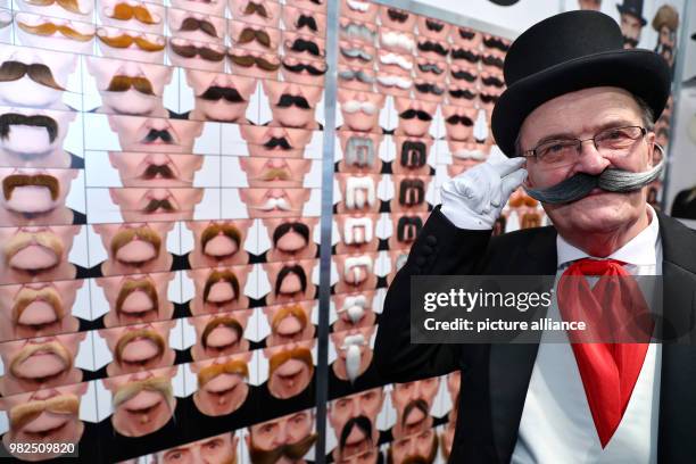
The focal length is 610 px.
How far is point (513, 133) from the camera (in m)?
0.813
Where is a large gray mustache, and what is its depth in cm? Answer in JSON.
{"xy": [596, 181], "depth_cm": 70.7}
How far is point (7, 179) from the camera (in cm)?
84.0
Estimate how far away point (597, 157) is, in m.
0.705
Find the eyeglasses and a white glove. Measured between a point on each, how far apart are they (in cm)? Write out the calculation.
Eyeglasses: at (574, 146), depth ≈ 72.9 cm
White glove: at (481, 192), depth ≈ 76.0 cm
Gap in the image plane ≈ 11.8 cm
Depth gap = 76.0 - 72.9 = 3.1 cm
Straight-line distance = √(gap in the image plane² + depth gap²) = √(11.8² + 3.1²) = 12.2 cm
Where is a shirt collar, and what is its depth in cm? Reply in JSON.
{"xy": [622, 254], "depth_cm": 75.3}
